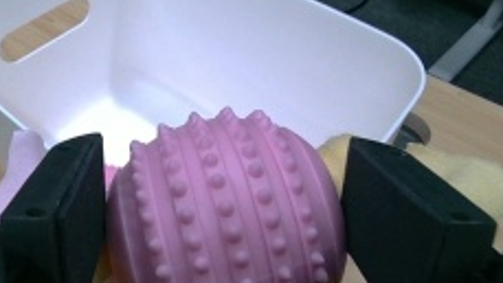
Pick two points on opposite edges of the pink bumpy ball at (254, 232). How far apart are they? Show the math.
Actual size ≈ 4.7 cm
Opposite edges: (111, 251), (340, 222)
Size in pixels = √((340 − 111)² + (251 − 222)²) = 231 px
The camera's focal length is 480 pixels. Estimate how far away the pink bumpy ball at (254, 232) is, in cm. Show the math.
Depth = focal length × actual size / size in pixels = 480 × 4.7 / 231 = 9.8 cm
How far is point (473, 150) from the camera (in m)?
0.407
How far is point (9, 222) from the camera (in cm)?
7.1
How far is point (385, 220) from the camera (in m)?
0.086
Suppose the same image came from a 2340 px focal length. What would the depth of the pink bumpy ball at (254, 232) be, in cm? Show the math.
Depth = focal length × actual size / size in pixels = 2340 × 4.7 / 231 = 47.6 cm
